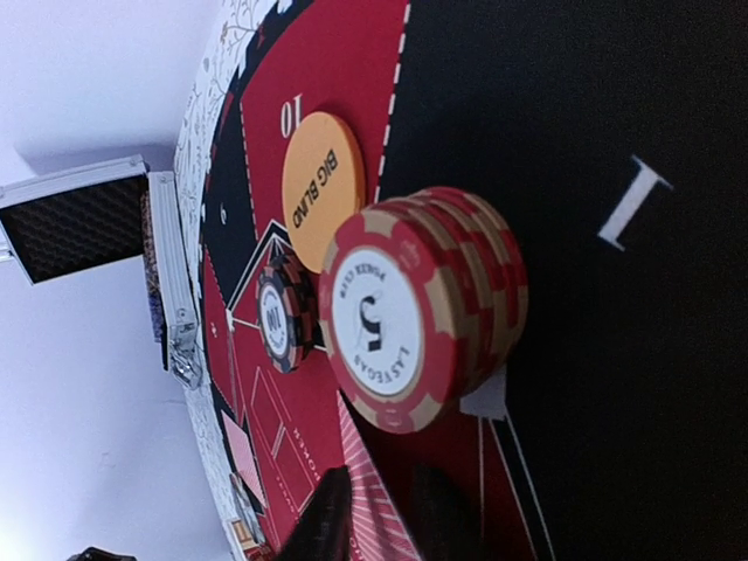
Q: How far is the chip at pixel (x=390, y=295) from me, looking through this camera? Round it.
A: 6 cm.
Q: What vertical offset, in the gripper frame, lies between the chip at pixel (x=390, y=295) and the gripper's approach axis? Round it.
A: 6 cm up.
